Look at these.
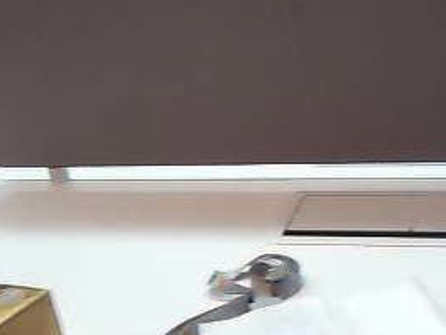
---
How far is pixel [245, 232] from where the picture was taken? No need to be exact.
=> approx. 74 cm
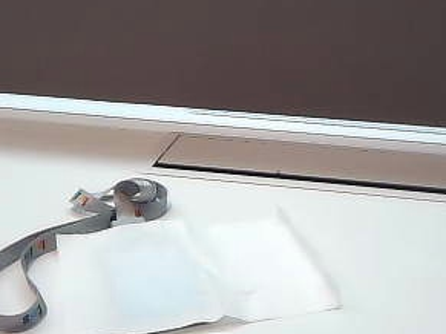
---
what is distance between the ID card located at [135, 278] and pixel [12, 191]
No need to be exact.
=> approx. 19 cm
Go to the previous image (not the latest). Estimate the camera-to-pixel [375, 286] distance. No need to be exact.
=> approx. 61 cm
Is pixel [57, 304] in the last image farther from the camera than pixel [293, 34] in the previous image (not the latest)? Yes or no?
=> no
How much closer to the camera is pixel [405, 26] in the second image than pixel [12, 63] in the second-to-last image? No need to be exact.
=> 20 cm
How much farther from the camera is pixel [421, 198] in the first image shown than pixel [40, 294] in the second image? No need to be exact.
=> 28 cm
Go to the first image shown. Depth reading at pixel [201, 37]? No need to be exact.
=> approx. 80 cm
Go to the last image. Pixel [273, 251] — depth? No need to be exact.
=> approx. 52 cm
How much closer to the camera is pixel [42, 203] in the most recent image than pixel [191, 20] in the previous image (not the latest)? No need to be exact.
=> 19 cm
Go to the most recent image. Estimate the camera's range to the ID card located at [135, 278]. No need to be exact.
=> approx. 48 cm
